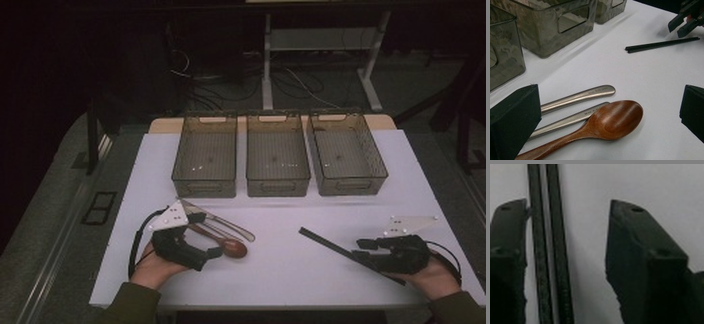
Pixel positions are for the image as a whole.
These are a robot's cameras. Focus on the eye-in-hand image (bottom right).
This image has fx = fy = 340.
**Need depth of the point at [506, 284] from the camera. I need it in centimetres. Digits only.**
7.0

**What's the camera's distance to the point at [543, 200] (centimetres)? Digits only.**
14.0

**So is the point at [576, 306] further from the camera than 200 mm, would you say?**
No.

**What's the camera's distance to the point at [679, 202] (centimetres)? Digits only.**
14.3

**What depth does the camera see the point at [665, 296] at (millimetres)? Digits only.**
77

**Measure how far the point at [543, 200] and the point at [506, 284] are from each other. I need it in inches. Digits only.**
3.0

